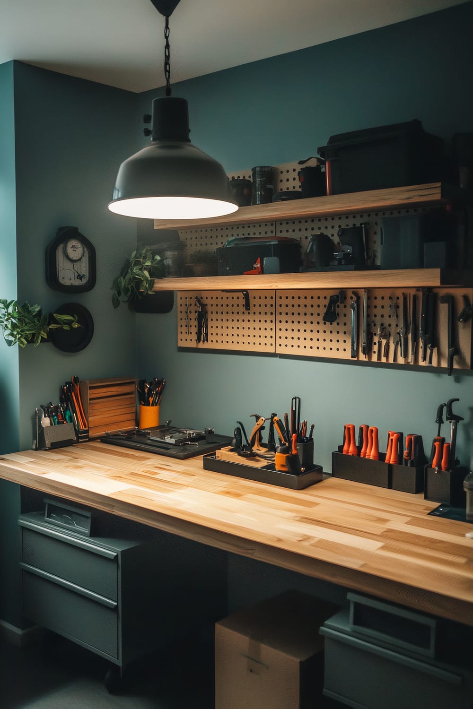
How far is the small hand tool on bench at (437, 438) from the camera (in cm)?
222.1
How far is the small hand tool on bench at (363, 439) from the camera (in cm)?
248.0
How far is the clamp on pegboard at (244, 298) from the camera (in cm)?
293.6
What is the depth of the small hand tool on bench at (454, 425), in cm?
223.8
